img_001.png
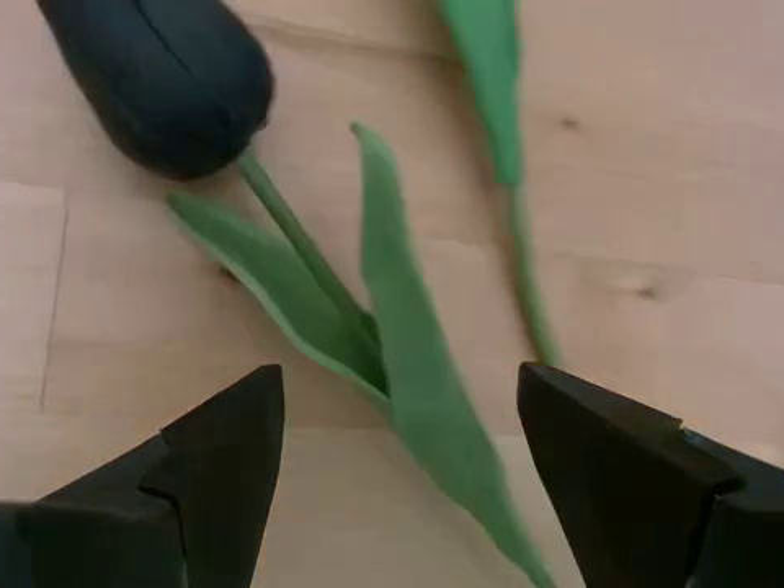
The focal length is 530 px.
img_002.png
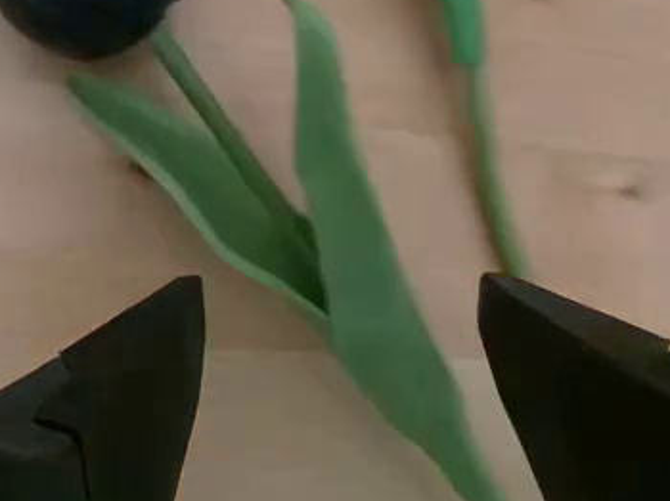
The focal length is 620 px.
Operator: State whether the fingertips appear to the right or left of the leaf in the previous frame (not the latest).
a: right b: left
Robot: a
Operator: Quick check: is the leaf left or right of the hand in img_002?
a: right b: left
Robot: b
